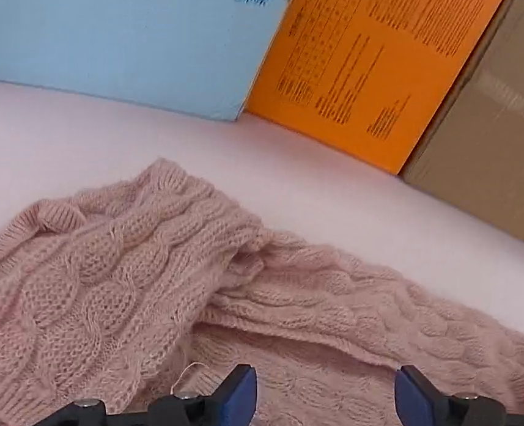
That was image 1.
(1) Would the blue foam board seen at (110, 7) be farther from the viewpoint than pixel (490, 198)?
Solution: nope
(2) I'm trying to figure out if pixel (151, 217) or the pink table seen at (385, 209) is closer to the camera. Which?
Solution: pixel (151, 217)
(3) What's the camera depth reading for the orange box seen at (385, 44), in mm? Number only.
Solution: 449
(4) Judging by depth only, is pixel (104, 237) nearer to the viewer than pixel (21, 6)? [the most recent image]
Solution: yep
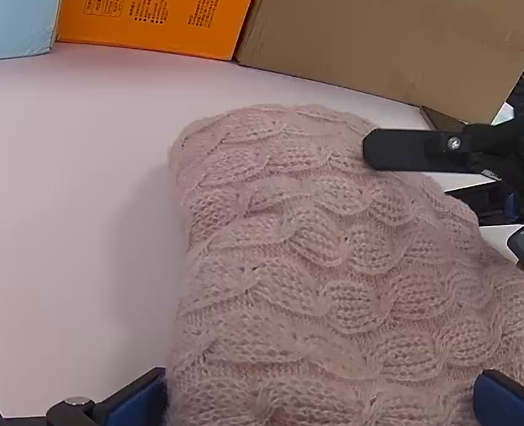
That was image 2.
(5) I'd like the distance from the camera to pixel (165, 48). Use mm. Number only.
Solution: 528
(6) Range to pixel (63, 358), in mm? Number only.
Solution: 187
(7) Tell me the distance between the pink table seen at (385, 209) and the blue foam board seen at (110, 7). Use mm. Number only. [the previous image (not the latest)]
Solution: 324
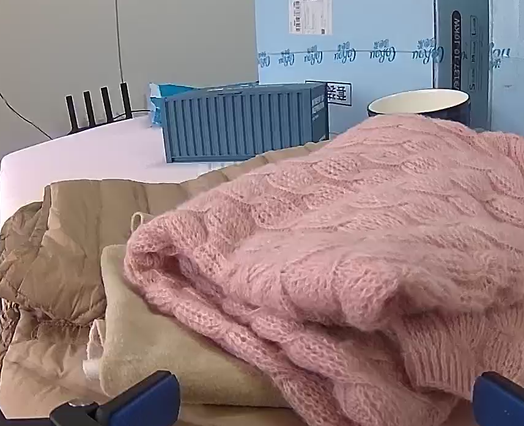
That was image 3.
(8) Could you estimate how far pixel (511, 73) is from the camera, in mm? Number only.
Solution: 423
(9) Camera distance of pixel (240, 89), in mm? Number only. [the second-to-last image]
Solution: 497
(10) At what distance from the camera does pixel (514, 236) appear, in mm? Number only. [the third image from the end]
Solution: 530
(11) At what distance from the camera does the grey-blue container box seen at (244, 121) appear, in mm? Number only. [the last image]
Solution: 588
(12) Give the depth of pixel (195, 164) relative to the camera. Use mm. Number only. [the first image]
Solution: 378
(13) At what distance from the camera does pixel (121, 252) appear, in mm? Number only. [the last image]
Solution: 245
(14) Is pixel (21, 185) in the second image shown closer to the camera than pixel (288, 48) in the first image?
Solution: yep
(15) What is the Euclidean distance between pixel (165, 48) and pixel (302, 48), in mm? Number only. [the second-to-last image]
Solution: 170
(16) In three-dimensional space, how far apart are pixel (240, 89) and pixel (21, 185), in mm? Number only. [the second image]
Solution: 281
